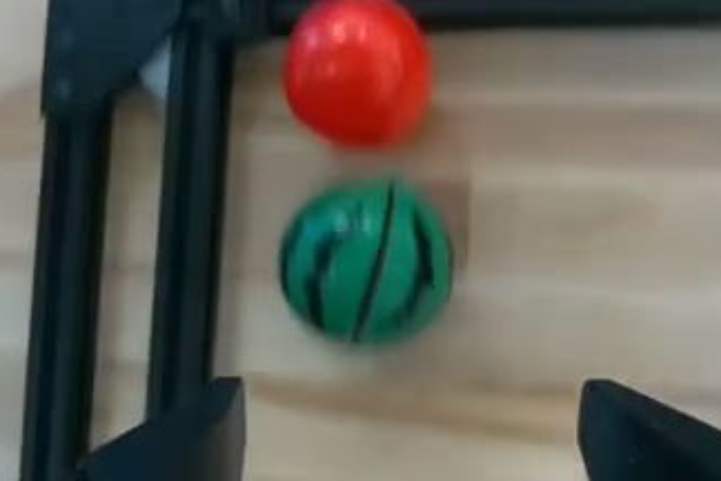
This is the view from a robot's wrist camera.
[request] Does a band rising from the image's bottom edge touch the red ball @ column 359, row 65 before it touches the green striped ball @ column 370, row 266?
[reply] No.
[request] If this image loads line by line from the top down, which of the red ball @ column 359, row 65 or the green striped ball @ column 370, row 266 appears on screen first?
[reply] The red ball.
